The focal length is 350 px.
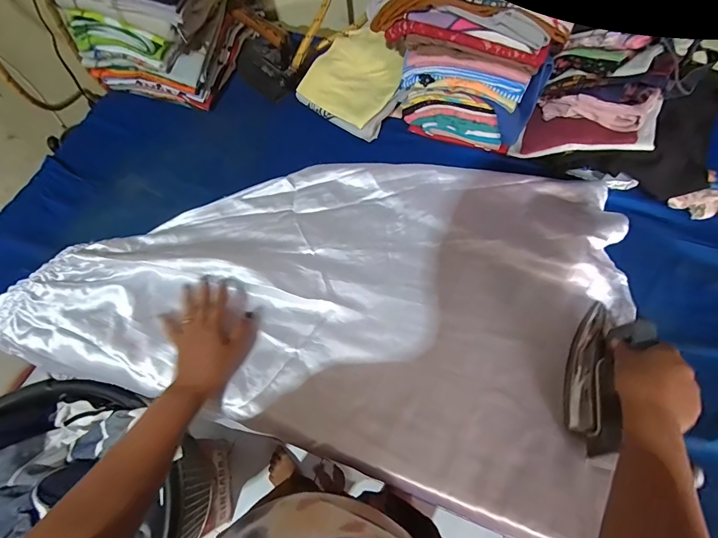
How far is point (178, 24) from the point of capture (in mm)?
576

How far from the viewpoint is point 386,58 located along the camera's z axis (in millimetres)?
669

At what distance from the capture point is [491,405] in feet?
1.515

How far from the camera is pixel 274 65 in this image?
2.429 feet

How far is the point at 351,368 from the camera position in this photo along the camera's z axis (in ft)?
1.601

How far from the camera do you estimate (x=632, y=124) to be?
0.530m

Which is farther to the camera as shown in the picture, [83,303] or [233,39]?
[233,39]

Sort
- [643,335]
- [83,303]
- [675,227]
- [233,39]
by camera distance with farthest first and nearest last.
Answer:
[233,39] > [675,227] > [83,303] > [643,335]

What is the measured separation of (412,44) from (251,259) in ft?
1.378

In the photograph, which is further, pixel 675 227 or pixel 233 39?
pixel 233 39

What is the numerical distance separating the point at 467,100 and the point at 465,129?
5.2cm

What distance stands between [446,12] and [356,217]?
0.321 metres

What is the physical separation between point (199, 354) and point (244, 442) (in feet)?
2.979

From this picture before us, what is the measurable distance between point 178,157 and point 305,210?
320 millimetres

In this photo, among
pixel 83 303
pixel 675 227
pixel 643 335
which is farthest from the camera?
pixel 675 227

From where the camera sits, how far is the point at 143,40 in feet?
1.984

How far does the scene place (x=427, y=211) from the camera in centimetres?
58.9

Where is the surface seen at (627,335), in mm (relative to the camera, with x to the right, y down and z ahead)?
(343, 85, 444)

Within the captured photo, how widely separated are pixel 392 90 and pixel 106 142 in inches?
23.19

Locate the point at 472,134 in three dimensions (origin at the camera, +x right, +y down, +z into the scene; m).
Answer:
(0.206, -0.245, 0.632)

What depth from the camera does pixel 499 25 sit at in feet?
1.527

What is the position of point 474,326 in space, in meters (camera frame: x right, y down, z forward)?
(0.168, 0.083, 0.506)

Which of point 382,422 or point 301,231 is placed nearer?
point 382,422
